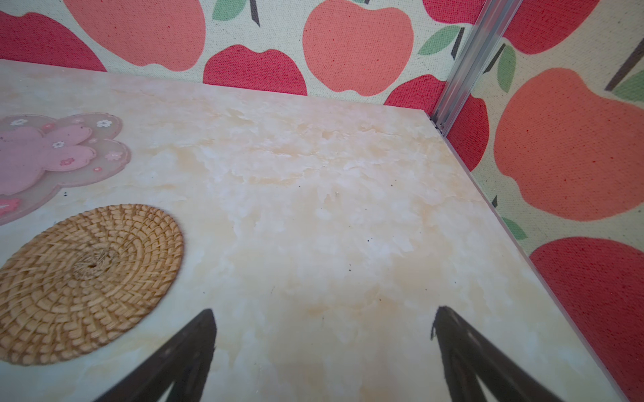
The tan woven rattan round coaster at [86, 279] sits 155 millimeters from the camera.
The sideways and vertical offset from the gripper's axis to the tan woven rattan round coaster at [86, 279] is 163 millimeters to the left and 33 millimeters down.
